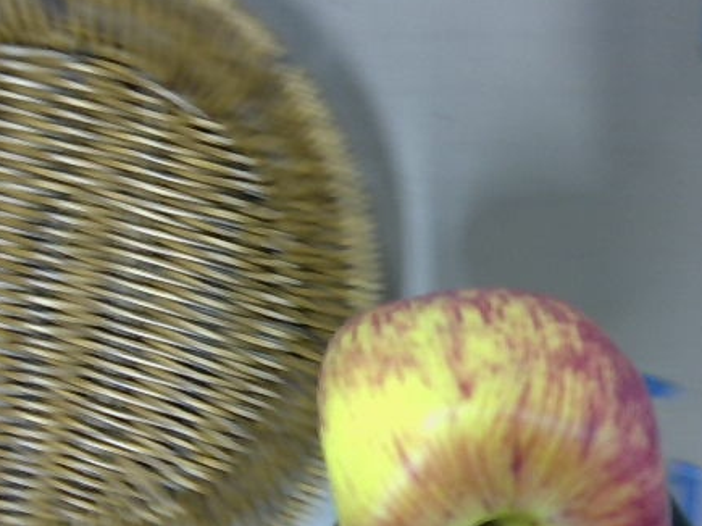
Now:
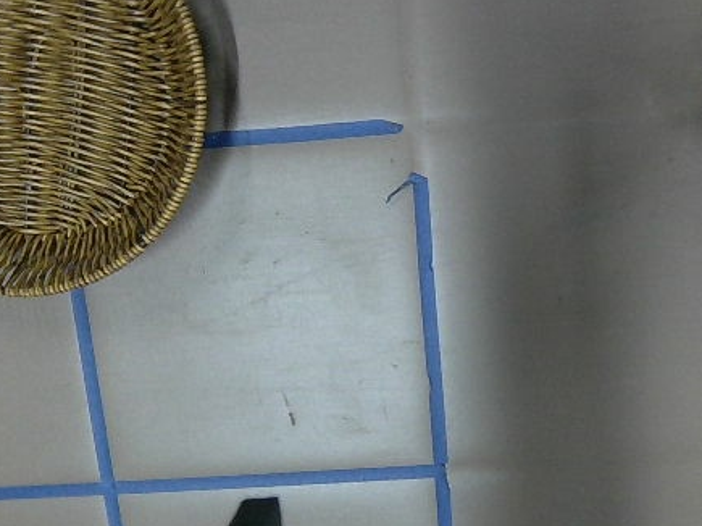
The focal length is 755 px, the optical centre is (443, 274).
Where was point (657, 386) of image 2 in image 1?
out of view
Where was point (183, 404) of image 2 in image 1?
out of view
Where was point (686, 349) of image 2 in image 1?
out of view
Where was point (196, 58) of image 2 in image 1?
[353, 273]
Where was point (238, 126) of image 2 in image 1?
hidden
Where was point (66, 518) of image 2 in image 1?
out of view
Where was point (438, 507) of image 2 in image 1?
out of view
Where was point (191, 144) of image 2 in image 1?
hidden
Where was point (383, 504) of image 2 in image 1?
out of view
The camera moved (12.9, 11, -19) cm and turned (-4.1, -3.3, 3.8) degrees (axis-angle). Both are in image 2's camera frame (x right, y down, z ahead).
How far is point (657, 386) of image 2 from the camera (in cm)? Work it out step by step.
Same point in image 1: out of view, so can't triangulate
Depth by eye ≈ 50.6 cm
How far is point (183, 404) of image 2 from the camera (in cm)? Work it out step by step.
Same point in image 1: out of view, so can't triangulate
Depth by eye ≈ 51.7 cm
